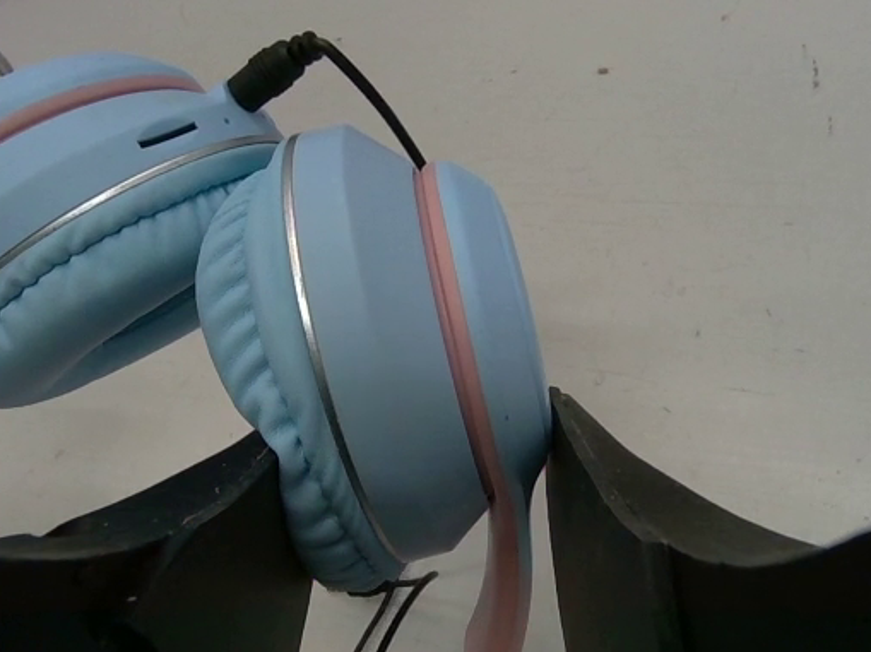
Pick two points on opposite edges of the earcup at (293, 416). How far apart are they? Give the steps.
Actual size ≈ 7.2 cm
Opposite edges: (231, 196), (343, 590)
Size in the image = √((343 - 231)² + (590 - 196)²) = 410 px
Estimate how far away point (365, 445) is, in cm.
10.4
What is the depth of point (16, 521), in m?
0.357
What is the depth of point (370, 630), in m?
0.270
